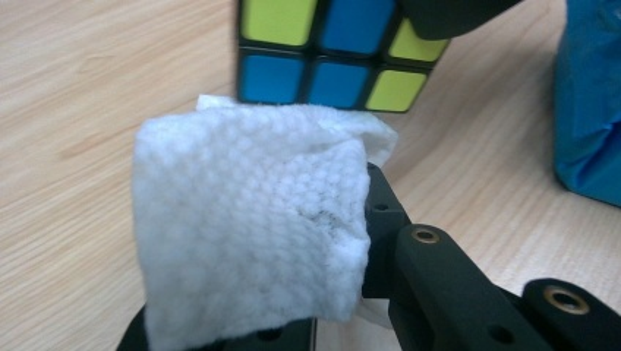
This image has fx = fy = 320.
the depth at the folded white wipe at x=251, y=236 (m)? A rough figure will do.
0.06 m.
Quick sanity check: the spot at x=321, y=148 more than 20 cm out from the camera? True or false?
False.
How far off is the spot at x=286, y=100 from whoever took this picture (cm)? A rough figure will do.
9 cm.
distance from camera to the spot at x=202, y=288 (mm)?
54 mm.
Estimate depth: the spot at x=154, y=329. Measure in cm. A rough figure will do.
5 cm.
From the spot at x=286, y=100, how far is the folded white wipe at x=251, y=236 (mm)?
44 mm.
